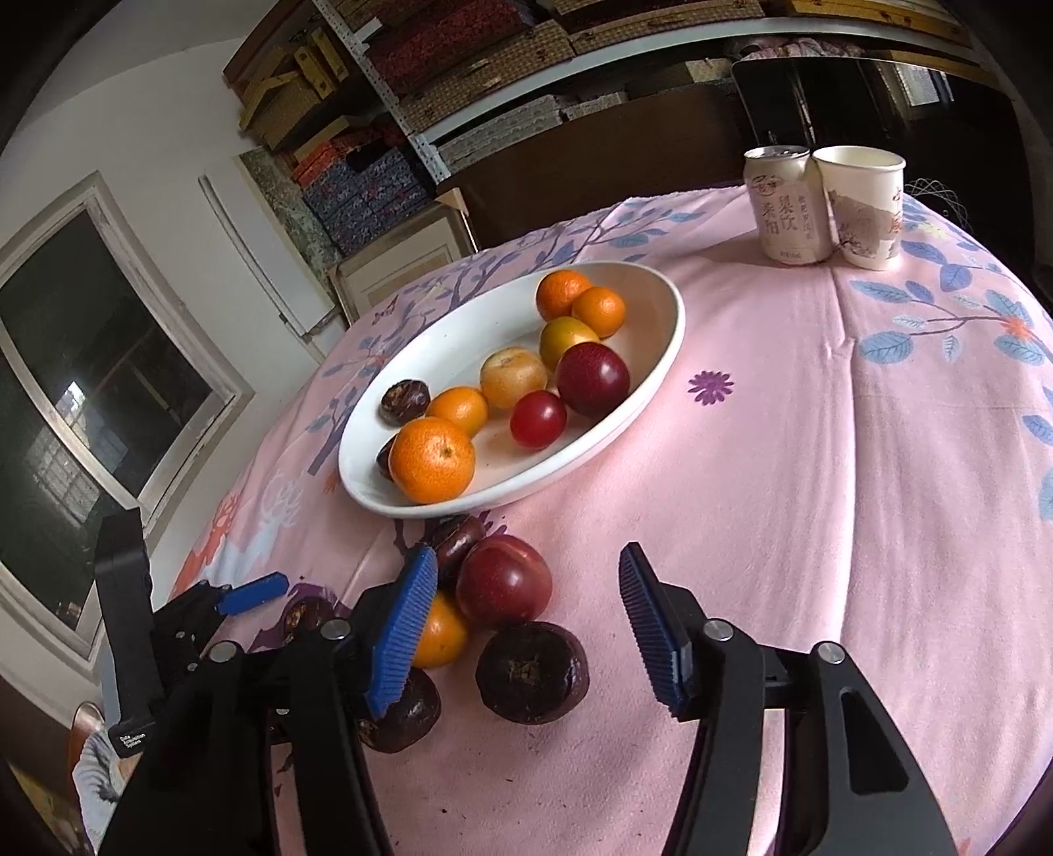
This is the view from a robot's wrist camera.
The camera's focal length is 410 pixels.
[INFO] the drink can camera distance: 8.2 inches
[INFO] the red plum camera distance: 5.7 inches
[INFO] the white oval plate camera distance: 7.0 inches
[INFO] required jaw opening for the red plum: 1.5 inches
